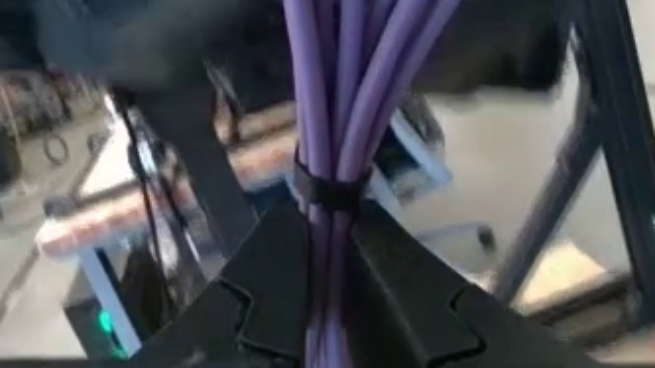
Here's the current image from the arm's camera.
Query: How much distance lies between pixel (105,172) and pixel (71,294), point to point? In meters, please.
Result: Roughly 0.45 m.
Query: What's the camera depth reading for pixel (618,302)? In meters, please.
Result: Roughly 0.70 m.
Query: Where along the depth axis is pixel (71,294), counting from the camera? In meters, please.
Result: Roughly 2.14 m.
